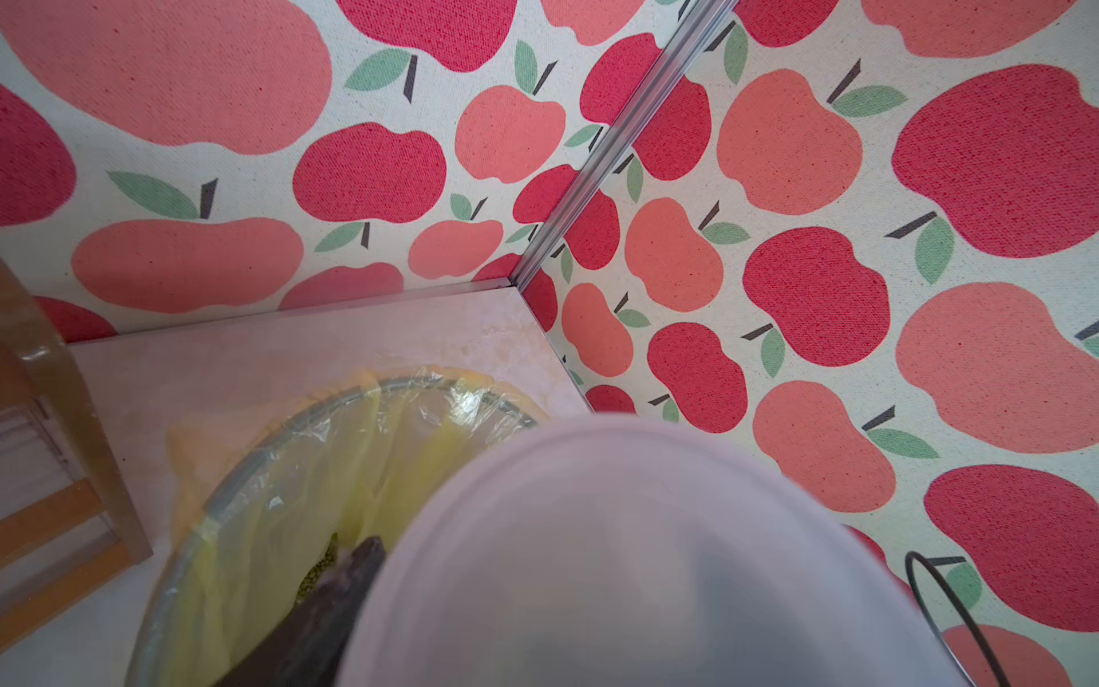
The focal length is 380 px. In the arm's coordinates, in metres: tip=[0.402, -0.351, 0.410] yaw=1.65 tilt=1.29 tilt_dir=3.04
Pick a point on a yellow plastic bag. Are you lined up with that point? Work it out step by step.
Yellow plastic bag: pixel (341, 470)
Where the gripper would land, going straight down: (302, 683)
Gap right in the picture ≈ -0.041 m, ignoring height (the point only appears right of the landing spot because of the viewpoint)
Gap up in the picture ≈ 0.073 m
Picture right, in the arm's axes = (cos(yaw), sin(yaw)) = (cos(1.65), sin(1.65)) = (-0.079, 0.997)
Picture up, in the arm's axes = (-sin(yaw), cos(yaw)) = (-0.997, -0.079)
Move = gap right * picture right + gap up * picture up = -0.041 * (-0.079, 0.997) + 0.073 * (-0.997, -0.079) = (-0.070, -0.047) m
New position = tip + move = (0.402, -0.351) + (-0.070, -0.047) = (0.332, -0.398) m
Distance to move = sqrt((-0.070)^2 + (-0.047)^2) = 0.084 m
Lined up (within 0.02 m)? 0.084 >= 0.02, so no
